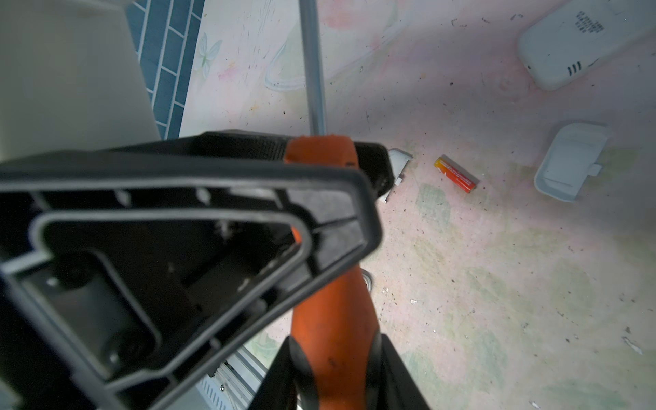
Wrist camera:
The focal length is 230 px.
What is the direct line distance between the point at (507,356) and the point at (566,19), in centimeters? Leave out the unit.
26.3

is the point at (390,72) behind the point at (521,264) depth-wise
Yes

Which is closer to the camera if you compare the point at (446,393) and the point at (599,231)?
point at (599,231)

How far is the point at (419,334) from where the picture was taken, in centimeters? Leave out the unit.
24.0

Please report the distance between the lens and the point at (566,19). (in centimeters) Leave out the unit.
18.5

